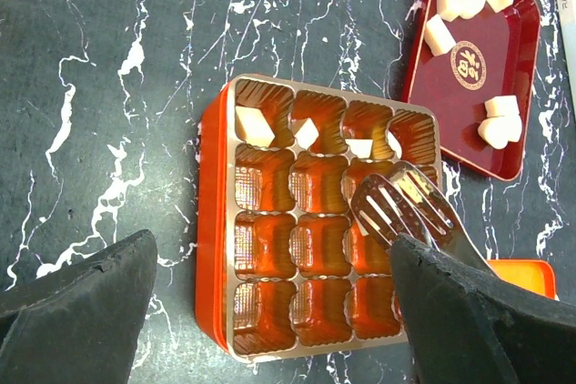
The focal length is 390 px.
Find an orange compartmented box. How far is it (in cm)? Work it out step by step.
Pixel: (295, 282)
Edges: (314, 354), (323, 87)
Apparent span = √((323 − 314)² + (354 − 87)²) = 267 px
Real span ≈ 17.8 cm
Distance = focal length × real span / apparent span = 390 × 17.8 / 267 = 26.0 cm
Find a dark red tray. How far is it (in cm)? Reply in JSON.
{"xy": [501, 34], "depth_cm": 46.2}
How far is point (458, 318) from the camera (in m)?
0.094
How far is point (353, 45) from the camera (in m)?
0.369
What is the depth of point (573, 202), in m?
0.495
